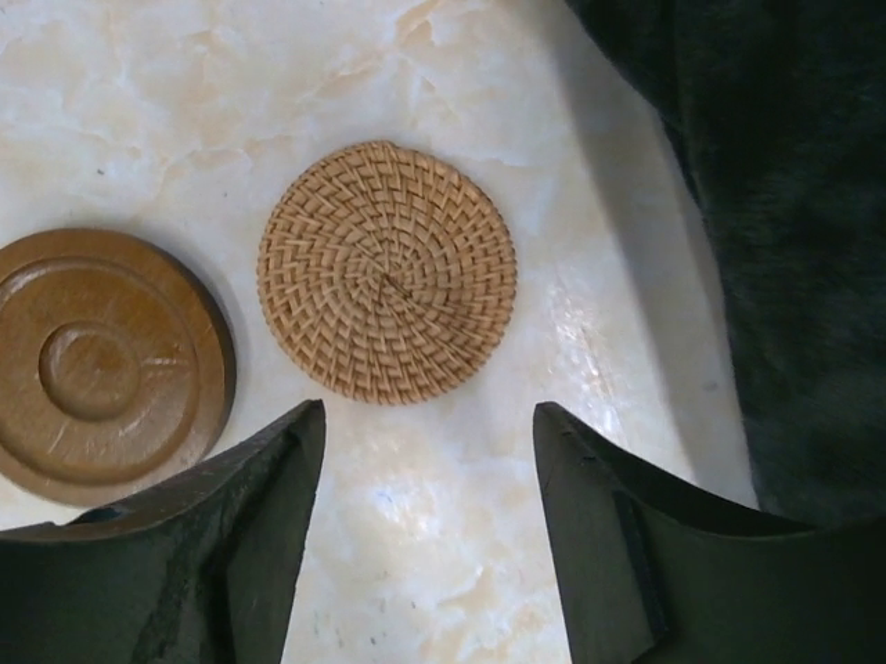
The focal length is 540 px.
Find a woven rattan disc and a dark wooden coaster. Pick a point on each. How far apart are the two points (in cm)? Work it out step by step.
Woven rattan disc: at (389, 263), depth: about 20.5 cm
Dark wooden coaster: at (118, 352), depth: about 20.8 cm
Offset in the image plane: about 11.1 cm
Depth offset = 20.8 - 20.5 = 0.3 cm
Total distance = sqrt(offset in the image plane^2 + depth offset^2) = sqrt(11.1^2 + 0.3^2) = 11.1 cm
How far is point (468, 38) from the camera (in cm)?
20.1
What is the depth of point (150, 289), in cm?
20.3
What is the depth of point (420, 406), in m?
0.218
